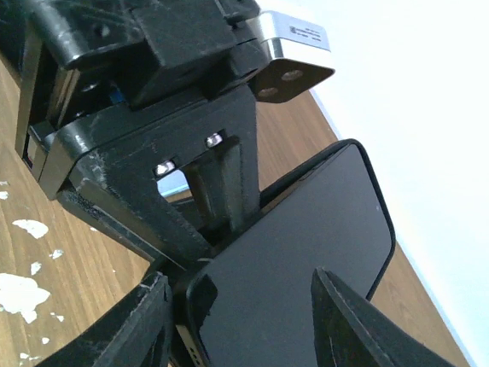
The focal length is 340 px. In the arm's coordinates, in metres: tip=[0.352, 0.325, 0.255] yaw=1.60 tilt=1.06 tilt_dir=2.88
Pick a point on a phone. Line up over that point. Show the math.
Phone: at (246, 322)
Spot straight below the gripper: (229, 296)
Gap right in the image ≈ 0.008 m
Gap up in the image ≈ -0.007 m
Image right, in the arm's axes = (cos(yaw), sin(yaw)) = (cos(1.60), sin(1.60)) = (-0.029, 1.000)
Image up, in the arm's axes = (-sin(yaw), cos(yaw)) = (-1.000, -0.029)
Move = gap right × image right + gap up × image up = 0.008 × (-0.029, 1.000) + (-0.007) × (-1.000, -0.029) = (0.007, 0.008) m
Target = tip + move = (0.352, 0.325) + (0.007, 0.008) = (0.359, 0.333) m
Length of the move = √(0.007² + 0.008²) = 0.011 m
Lined up before the move (within 0.02 m)? 0.011 < 0.02, so yes
